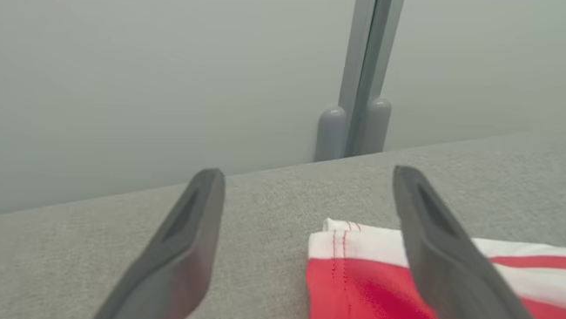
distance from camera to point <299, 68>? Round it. approximately 53 centimetres
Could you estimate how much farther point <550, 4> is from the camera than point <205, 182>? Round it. approximately 49 centimetres
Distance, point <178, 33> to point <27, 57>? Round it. approximately 14 centimetres
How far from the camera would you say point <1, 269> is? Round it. approximately 20 centimetres
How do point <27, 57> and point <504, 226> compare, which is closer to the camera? point <504, 226>
